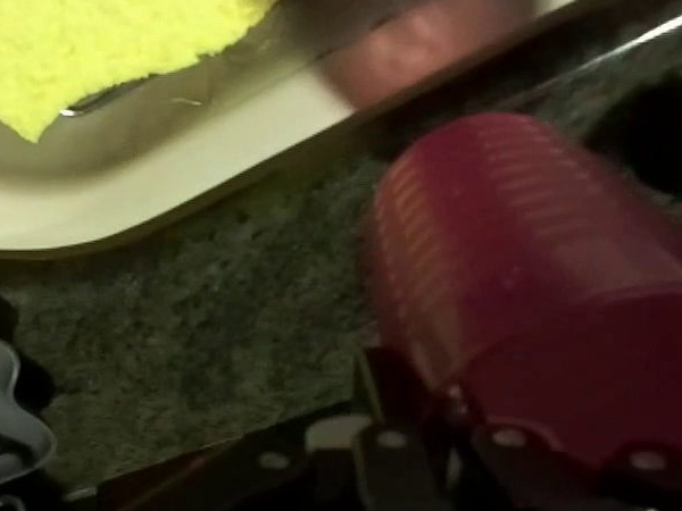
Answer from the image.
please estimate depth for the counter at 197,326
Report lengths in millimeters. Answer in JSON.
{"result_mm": 366}
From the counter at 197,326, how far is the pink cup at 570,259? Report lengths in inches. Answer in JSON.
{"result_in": 9.5}
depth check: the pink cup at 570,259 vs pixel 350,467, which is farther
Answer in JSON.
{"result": "pink cup at 570,259"}
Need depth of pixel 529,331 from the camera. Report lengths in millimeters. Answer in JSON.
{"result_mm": 142}
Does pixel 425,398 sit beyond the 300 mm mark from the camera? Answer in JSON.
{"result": false}
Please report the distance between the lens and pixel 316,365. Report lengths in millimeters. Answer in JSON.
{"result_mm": 399}
